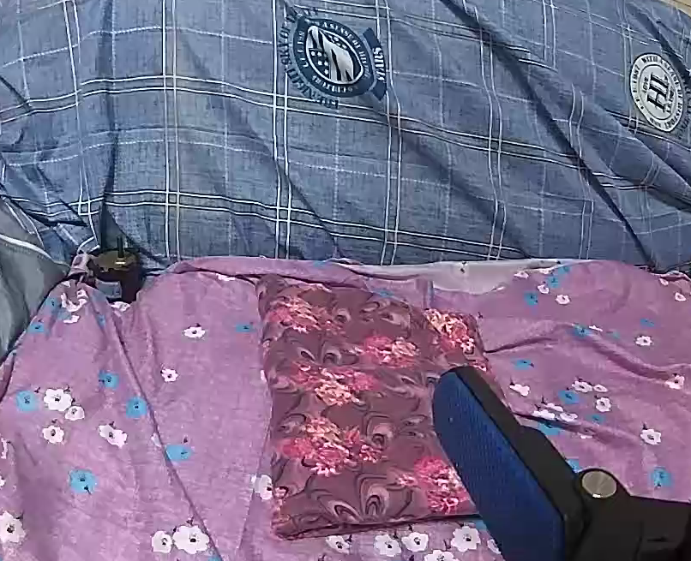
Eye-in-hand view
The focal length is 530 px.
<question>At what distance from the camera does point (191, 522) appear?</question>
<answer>0.350 meters</answer>
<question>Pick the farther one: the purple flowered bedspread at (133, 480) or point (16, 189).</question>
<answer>Point (16, 189)</answer>
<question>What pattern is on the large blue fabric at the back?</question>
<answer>It has a plaid pattern of pale crossing lines, with round printed emblems.</answer>
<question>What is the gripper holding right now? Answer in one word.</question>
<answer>Nothing</answer>
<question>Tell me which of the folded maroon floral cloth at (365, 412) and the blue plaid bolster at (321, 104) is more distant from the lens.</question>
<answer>The blue plaid bolster</answer>
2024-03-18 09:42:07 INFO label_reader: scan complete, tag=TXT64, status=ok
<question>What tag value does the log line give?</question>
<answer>The log line gives the tag as TXT64.</answer>
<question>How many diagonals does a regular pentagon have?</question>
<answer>A regular pentagon has five diagonals.</answer>
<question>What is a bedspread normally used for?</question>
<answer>Covering a bed</answer>
